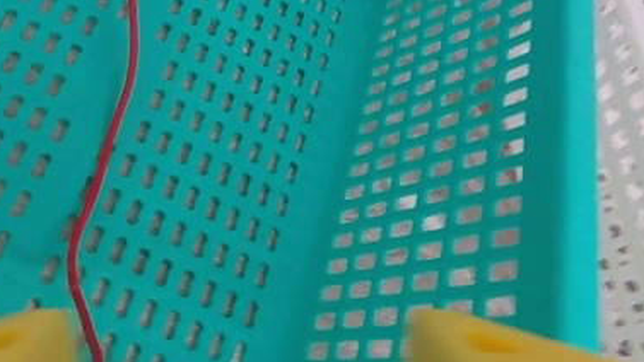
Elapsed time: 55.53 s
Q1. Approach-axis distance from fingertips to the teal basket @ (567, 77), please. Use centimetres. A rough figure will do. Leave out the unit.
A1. 13

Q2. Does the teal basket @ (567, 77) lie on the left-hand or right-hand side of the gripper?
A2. right

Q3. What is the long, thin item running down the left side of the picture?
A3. A red cord or wire

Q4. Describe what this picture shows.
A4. A close-up view into a teal perforated plastic basket with a thin red cord lying in it, blurry yellow gripper tips at the bottom corners, and a pale speckled surface at the right edge.

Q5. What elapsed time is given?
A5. 55.53 s

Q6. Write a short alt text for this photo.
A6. A red cord in a teal plastic basket, seen between yellow gripper tips.

